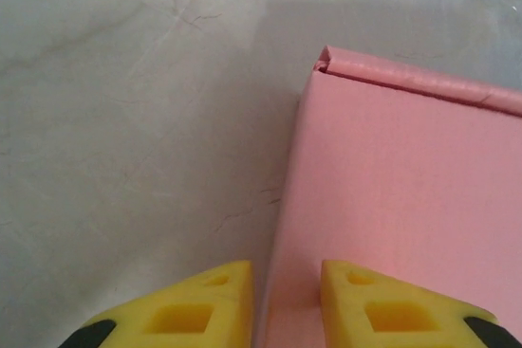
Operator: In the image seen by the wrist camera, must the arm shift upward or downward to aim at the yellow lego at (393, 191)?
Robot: This image doesn't seem to have a yellow lego in it.
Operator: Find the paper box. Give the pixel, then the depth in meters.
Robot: (432, 196), 0.11 meters
